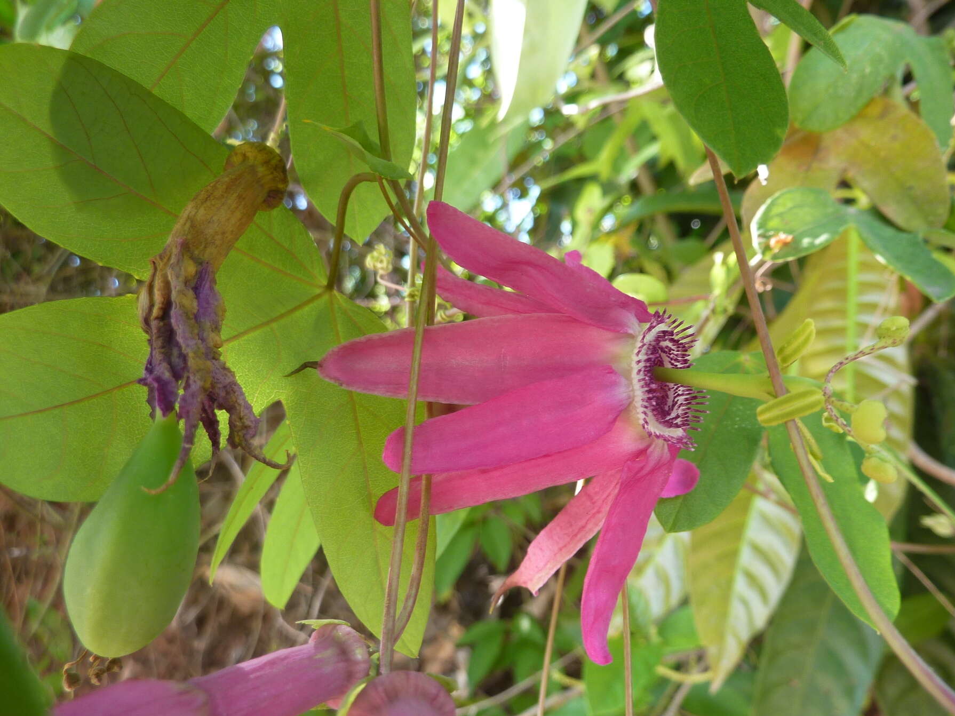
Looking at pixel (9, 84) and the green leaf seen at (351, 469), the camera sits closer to pixel (9, 84).
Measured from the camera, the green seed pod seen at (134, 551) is 135mm away.
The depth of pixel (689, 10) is 184mm.
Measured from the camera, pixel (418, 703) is 134mm away.
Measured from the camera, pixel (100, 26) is 183mm away.
